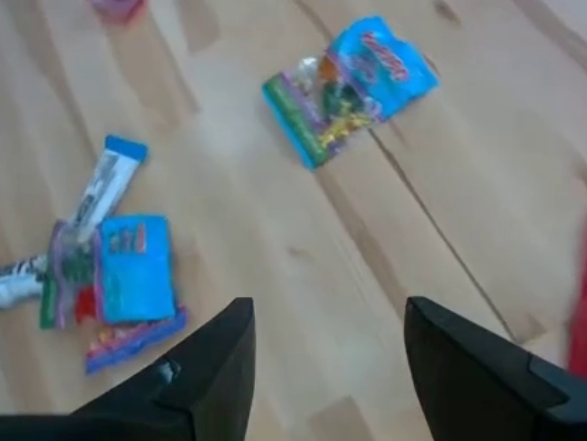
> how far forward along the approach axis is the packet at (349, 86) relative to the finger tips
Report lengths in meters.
Approx. 0.210 meters.
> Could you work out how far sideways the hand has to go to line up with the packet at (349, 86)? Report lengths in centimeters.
Close to 2.0 centimeters right.
